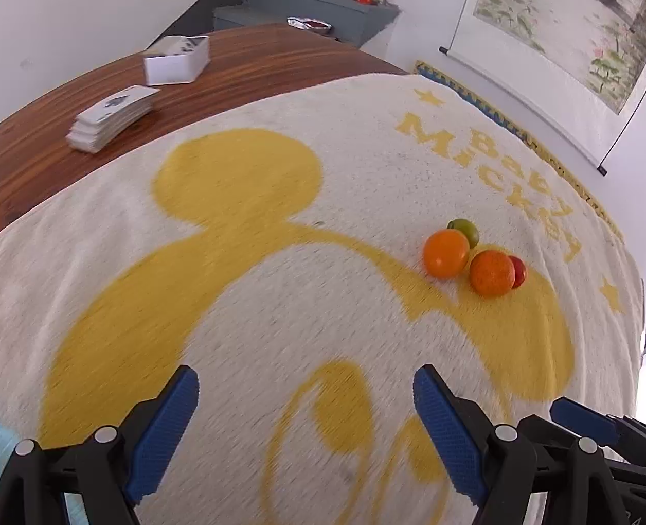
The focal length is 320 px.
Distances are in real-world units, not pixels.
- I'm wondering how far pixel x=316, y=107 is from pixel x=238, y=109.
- ~9.4 centimeters
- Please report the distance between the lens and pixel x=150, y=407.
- ~7.8 centimeters
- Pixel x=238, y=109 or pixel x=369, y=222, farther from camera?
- pixel x=238, y=109
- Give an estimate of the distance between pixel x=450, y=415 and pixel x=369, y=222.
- ~19.4 centimeters
